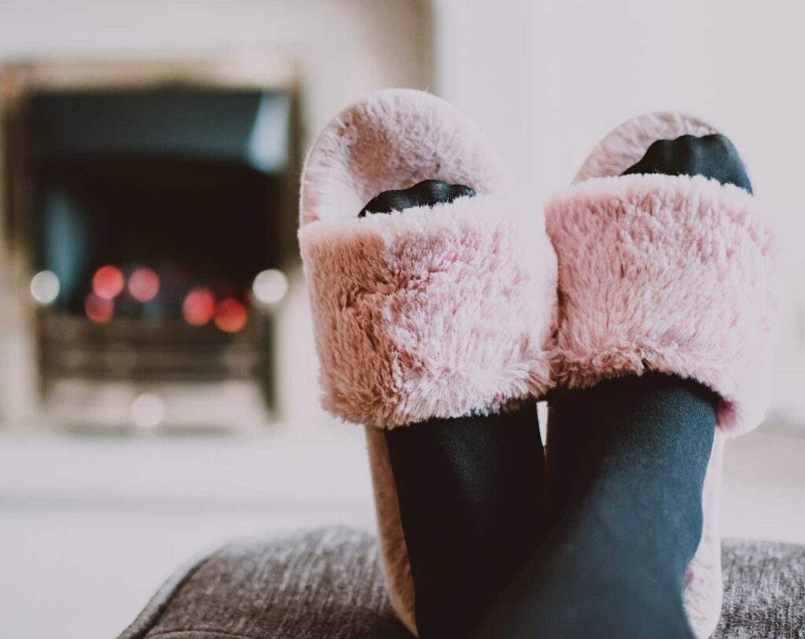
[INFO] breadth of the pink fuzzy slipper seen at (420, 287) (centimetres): 10.6
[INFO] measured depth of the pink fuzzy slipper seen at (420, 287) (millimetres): 474
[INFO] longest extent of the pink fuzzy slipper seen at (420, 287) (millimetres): 235
